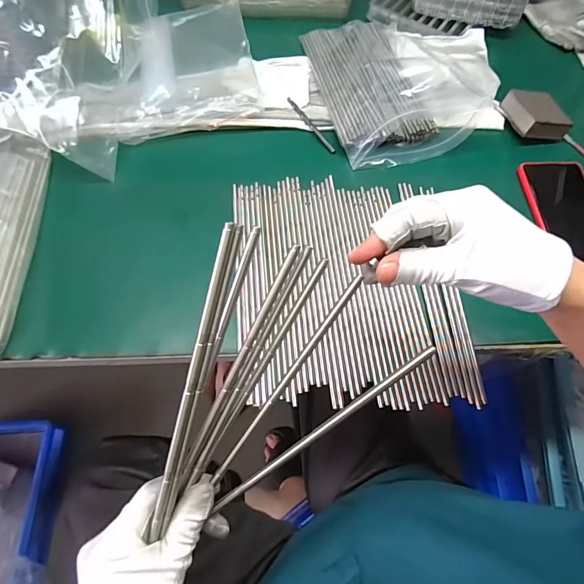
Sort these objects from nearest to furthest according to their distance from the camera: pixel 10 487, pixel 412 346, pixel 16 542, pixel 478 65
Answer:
pixel 412 346 < pixel 478 65 < pixel 16 542 < pixel 10 487

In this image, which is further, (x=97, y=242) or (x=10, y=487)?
(x=10, y=487)

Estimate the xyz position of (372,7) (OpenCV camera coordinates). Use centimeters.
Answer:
(13.1, -46.4, 58.9)

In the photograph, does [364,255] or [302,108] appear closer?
[364,255]

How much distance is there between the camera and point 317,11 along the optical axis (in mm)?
587

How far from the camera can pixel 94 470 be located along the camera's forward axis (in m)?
0.540

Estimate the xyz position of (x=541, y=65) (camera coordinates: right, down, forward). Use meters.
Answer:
(0.409, -0.372, 0.595)

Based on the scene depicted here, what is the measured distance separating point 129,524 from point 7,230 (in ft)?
1.151

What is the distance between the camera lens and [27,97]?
444 mm

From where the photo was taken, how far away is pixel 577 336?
0.841 ft

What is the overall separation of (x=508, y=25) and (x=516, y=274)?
0.567 meters

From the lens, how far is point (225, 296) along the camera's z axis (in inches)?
8.23

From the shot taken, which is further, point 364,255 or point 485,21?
point 485,21

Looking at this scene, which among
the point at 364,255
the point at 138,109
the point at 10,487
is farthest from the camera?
the point at 10,487

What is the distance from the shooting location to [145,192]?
19.29 inches

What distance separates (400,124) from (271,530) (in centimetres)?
54.3

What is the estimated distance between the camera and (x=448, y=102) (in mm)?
516

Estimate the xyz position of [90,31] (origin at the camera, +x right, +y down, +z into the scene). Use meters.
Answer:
(-0.244, -0.317, 0.448)

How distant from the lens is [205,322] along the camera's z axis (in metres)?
0.207

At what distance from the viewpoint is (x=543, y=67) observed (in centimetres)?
59.6

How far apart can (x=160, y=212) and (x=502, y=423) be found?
82.2 centimetres

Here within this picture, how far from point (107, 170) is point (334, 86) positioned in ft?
1.056

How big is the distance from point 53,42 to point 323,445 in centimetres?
60.5
